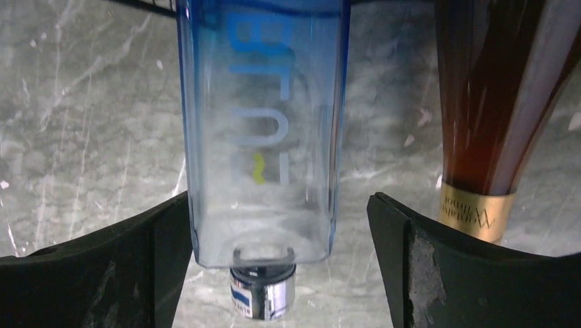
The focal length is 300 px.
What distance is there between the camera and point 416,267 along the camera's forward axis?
3.58 inches

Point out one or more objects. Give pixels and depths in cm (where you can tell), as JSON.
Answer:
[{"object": "amber bottle", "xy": [496, 101], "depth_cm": 11.6}, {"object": "blue bottle", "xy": [263, 121]}]

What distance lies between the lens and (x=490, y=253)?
2.84 inches

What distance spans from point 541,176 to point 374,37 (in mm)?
123

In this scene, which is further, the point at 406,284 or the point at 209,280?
the point at 209,280

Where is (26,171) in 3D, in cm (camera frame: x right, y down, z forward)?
(-20.8, 0.6, 23.8)

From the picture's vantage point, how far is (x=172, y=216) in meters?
0.118

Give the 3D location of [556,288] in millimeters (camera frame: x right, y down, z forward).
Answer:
(41, 19, 45)

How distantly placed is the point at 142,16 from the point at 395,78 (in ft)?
0.514

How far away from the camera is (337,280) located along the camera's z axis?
0.697 feet

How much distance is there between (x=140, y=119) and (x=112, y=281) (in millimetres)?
150

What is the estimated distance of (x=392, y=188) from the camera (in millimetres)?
186

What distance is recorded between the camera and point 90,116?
0.696 ft

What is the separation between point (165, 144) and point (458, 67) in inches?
7.02

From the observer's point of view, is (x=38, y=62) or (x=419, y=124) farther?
(x=38, y=62)

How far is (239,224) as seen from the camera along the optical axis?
128 millimetres

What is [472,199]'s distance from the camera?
0.129m

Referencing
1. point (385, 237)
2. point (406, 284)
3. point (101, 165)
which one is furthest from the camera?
point (101, 165)
